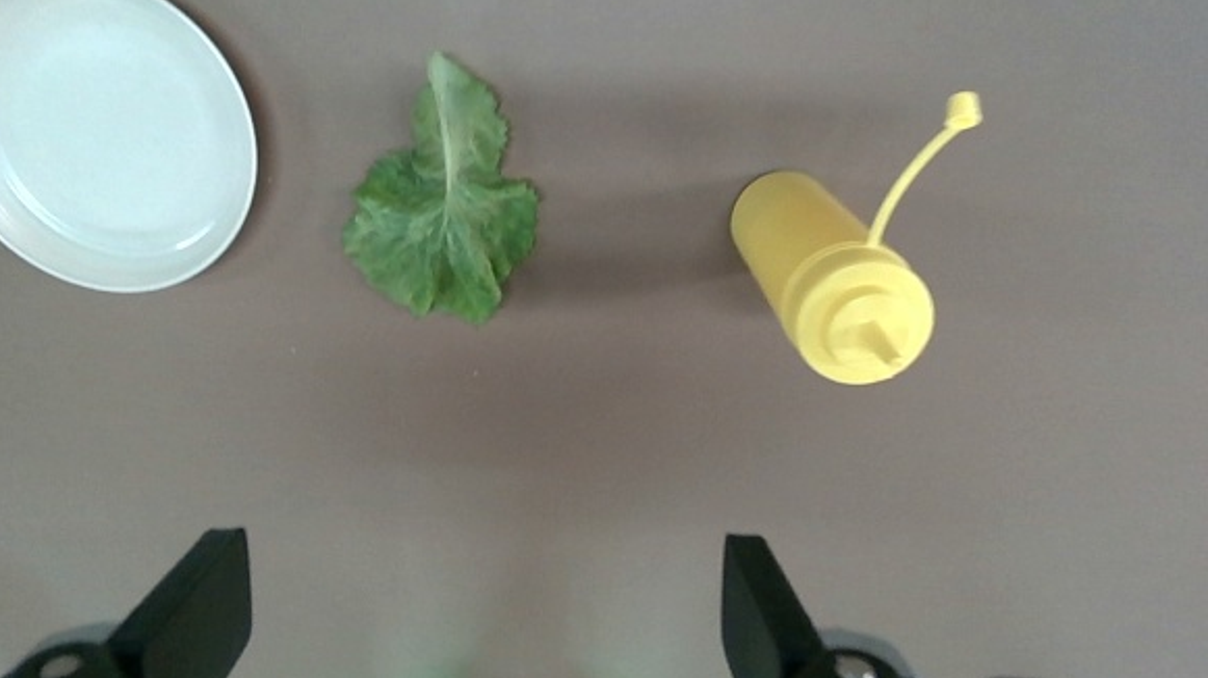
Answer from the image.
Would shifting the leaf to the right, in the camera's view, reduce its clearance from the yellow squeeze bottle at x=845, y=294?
yes
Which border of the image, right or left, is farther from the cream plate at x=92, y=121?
right
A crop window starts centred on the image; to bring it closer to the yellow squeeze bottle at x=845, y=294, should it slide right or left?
right
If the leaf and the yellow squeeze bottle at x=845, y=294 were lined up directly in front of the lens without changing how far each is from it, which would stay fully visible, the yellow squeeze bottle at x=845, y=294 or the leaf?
the yellow squeeze bottle
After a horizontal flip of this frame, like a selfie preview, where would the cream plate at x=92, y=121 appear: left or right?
right
